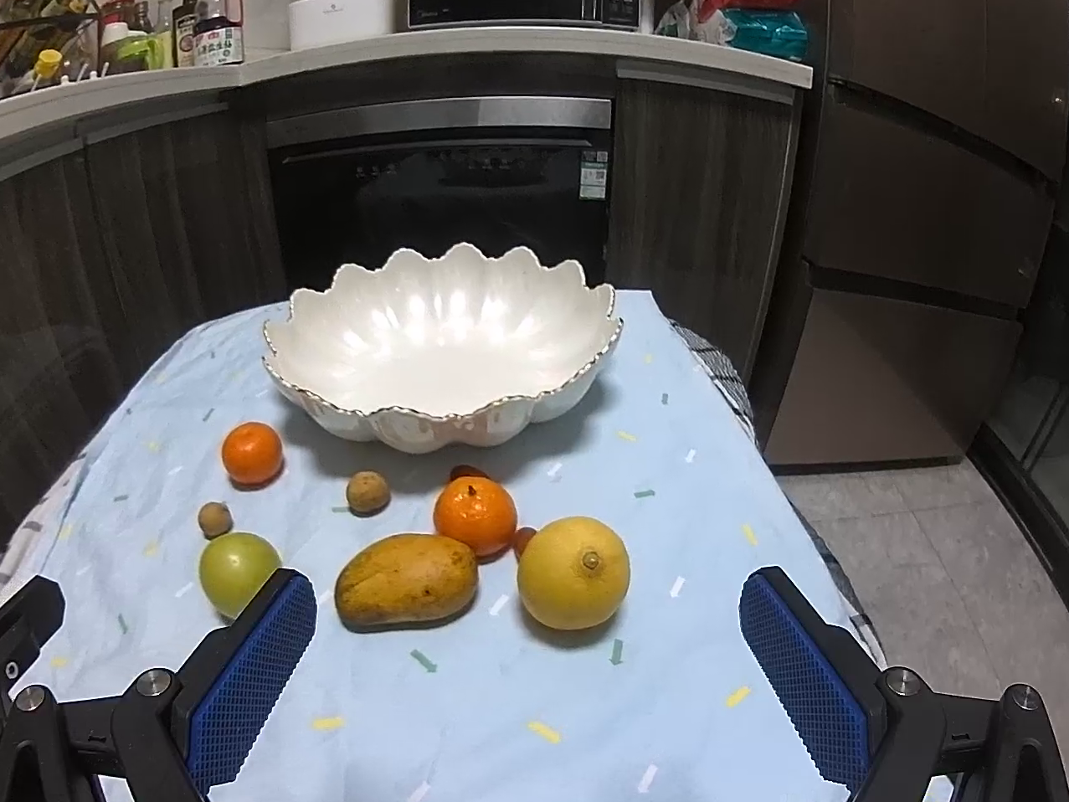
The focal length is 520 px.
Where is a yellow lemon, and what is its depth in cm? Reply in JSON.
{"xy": [573, 579], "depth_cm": 21.4}
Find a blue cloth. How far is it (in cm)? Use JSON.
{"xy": [457, 788], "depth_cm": 17.6}
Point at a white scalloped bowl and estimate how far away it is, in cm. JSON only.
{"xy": [415, 353], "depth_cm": 46.4}
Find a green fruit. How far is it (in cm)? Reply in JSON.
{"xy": [238, 564], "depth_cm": 22.4}
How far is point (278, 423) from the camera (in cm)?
38.5
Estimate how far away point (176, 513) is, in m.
0.298
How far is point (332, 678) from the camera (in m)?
0.217
